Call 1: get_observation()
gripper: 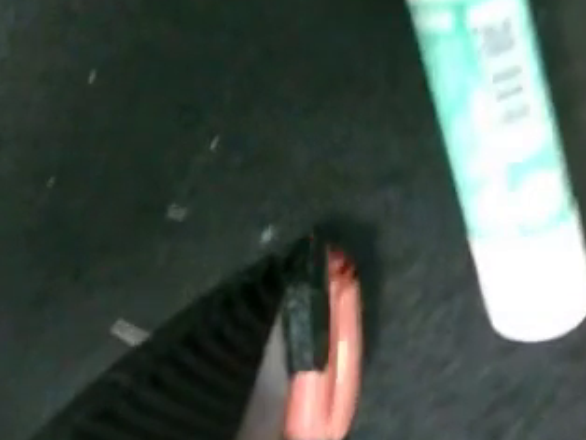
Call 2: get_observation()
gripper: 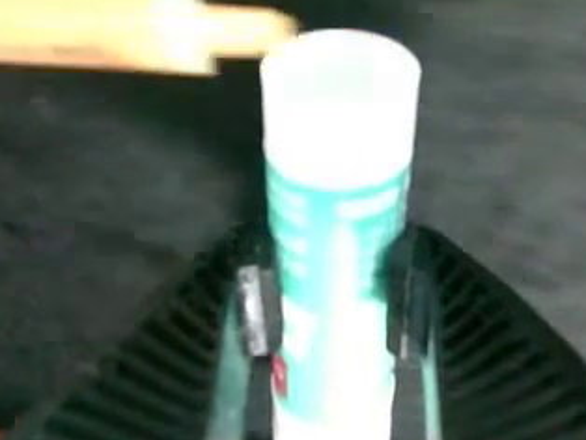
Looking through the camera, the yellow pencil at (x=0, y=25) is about 12.7 cm away.
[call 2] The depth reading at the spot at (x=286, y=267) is 13.0 cm.
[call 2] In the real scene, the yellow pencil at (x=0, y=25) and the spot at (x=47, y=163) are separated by 3.1 cm, point to point.
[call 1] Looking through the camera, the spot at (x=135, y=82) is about 16.6 cm away.
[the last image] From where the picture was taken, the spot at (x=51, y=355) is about 18.1 cm away.
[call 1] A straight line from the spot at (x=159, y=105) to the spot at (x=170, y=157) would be 1.1 cm long.
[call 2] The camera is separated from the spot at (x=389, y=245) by 12.7 cm.
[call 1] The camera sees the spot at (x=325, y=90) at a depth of 17.1 cm.
